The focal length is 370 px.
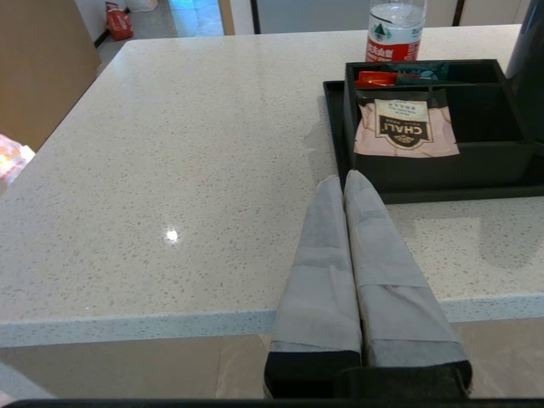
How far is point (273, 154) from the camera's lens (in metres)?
0.43

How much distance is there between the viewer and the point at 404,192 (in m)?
0.34

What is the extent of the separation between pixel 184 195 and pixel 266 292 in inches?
5.84

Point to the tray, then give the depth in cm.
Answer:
[514, 192], 34.2 cm

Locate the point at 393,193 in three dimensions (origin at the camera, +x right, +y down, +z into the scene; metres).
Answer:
(0.116, -0.010, 0.345)

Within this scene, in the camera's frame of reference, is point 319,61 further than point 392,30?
Yes

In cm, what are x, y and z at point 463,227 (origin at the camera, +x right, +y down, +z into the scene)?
(17.8, 2.2, 33.1)

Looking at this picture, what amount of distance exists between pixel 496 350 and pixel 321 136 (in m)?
0.98

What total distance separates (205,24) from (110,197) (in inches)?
114.95

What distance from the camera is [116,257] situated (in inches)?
13.68

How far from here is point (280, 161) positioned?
0.42 m

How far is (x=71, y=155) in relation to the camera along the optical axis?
1.522 feet

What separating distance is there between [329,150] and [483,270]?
0.685ft

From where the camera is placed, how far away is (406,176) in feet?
1.08

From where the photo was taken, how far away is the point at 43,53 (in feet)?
6.26

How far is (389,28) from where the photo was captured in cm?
38.6

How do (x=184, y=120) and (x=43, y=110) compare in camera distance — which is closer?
(x=184, y=120)

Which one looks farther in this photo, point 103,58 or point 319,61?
point 103,58
